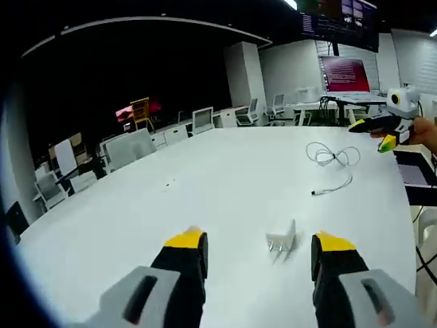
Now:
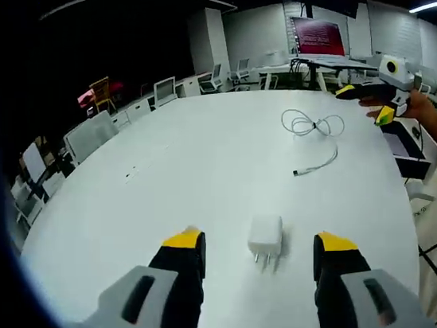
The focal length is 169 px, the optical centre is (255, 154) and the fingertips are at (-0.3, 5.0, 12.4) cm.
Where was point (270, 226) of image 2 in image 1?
[284, 223]
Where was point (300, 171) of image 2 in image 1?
[317, 192]
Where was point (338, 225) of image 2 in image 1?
[343, 234]
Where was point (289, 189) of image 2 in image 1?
[306, 205]
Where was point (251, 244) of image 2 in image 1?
[269, 235]
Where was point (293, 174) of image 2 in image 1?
[311, 194]
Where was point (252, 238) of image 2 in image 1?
[269, 232]
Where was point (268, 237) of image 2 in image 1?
[282, 231]
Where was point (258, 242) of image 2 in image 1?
[274, 233]
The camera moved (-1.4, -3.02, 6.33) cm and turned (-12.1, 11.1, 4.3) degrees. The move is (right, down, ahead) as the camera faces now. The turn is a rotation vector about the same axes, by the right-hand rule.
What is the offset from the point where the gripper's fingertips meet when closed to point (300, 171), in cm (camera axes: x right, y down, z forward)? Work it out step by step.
Match in image 1: (317, 192)
Lens distortion: too large to triangulate
Estimated depth ≈ 28.6 cm
Right of the camera ≈ 7.8 cm
Down from the camera ≈ 3.0 cm
From the fingertips = (right, down, depth) - fingertips = (7.8, 3.0, 28.6) - (-0.3, 5.0, 12.4) = (8.1, -2.0, 16.2) cm
Between the fingers? no
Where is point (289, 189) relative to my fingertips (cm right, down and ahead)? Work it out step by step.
Match in image 1: (306, 205)
Lens distortion: too large to triangulate
Estimated depth ≈ 25.8 cm
Right of the camera ≈ 5.3 cm
Down from the camera ≈ 5.5 cm
From the fingertips = (right, down, depth) - fingertips = (5.3, 5.5, 25.8) - (-0.3, 5.0, 12.4) = (5.6, 0.5, 13.4) cm
Between the fingers? no
